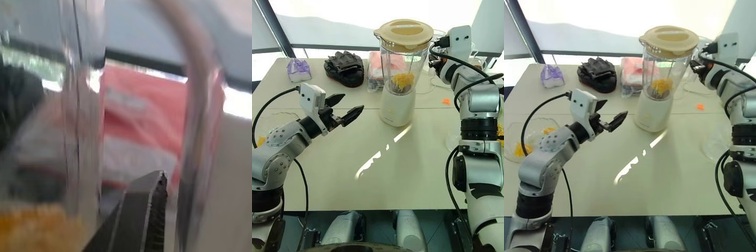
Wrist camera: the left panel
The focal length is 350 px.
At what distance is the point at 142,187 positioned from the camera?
3.31 inches

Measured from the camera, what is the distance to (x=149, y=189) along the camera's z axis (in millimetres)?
81

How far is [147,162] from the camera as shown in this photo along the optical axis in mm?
305

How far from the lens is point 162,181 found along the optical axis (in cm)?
8.9

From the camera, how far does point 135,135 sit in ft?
1.113

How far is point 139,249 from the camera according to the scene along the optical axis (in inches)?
2.49

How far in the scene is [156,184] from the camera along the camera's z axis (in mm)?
85

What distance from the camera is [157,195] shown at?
0.264 feet

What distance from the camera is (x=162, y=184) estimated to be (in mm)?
89
